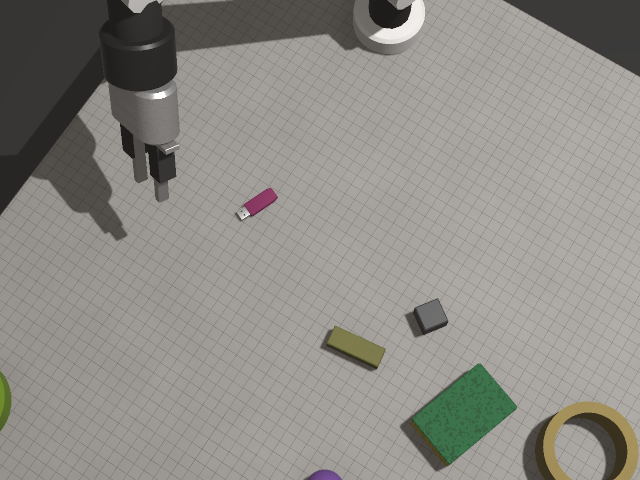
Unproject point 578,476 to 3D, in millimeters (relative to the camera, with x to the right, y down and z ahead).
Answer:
(279, 255, 1192)

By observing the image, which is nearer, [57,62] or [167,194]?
[167,194]

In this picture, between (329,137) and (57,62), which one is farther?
(57,62)

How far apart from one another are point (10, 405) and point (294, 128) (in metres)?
0.450

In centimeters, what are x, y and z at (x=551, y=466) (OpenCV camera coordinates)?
(24.1, 23.5, 114.8)

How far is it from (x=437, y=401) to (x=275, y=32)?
48.8 cm

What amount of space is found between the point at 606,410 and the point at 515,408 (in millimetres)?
94

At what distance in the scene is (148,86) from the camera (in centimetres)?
104.2

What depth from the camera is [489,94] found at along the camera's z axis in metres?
1.317

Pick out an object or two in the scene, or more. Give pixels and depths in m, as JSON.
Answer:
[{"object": "cube", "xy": [430, 316], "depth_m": 1.214}, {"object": "sponge", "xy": [463, 414], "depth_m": 1.179}]

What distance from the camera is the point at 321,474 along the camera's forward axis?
1.159 meters

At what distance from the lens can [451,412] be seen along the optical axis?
1.180 metres

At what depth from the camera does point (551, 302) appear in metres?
1.246

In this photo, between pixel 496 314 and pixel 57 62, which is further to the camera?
pixel 57 62

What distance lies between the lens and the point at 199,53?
4.380 ft

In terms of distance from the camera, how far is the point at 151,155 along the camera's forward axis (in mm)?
1105

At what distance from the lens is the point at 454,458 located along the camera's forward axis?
1.166m

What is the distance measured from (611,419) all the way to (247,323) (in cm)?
40.7
